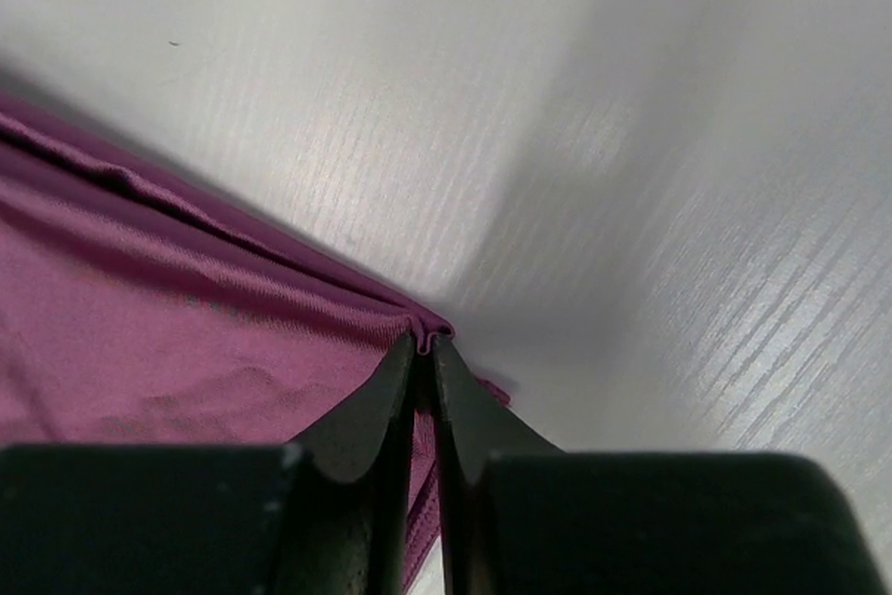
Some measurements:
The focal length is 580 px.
left or right the napkin at 133,339 = left
fingertip plane to the napkin at 133,339 (inches) = 0.8
